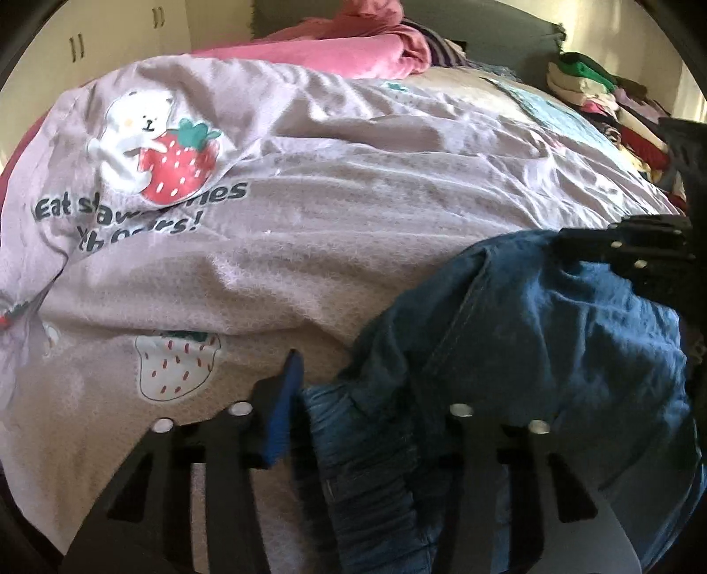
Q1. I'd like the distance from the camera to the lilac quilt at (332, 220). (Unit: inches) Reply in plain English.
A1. As far as I can tell, the lilac quilt at (332, 220) is 7 inches from the camera.

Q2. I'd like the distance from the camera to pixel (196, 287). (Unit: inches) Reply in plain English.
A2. As far as I can tell, pixel (196, 287) is 5 inches from the camera.

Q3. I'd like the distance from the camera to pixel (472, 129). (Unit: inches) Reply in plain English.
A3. As far as I can tell, pixel (472, 129) is 10 inches from the camera.

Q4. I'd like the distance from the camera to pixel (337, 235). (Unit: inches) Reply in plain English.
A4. As far as I can tell, pixel (337, 235) is 6 inches from the camera.

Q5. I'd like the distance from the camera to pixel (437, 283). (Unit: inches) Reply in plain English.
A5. As far as I can tell, pixel (437, 283) is 5 inches from the camera.

